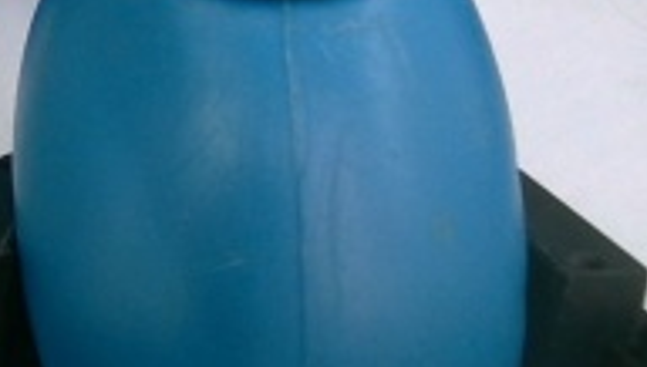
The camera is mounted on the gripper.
### How far does the camera sit from the point at (530, 274)?
1. 17.6 cm 2. 8.2 cm
2.

### More than 10 cm between the camera and the point at (224, 15)?
1. No 2. Yes
1.

### Tell me if the point at (392, 156) is nearer to the camera than 4 cm.
1. Yes 2. No
2.

### What's the depth to the point at (385, 143)?
1. 26.2 cm 2. 13.1 cm 3. 6.5 cm 4. 52.5 cm
3.

### From this vantage point, how far off is the point at (109, 159)?
1. 10.4 cm 2. 6.4 cm 3. 3.9 cm
2.

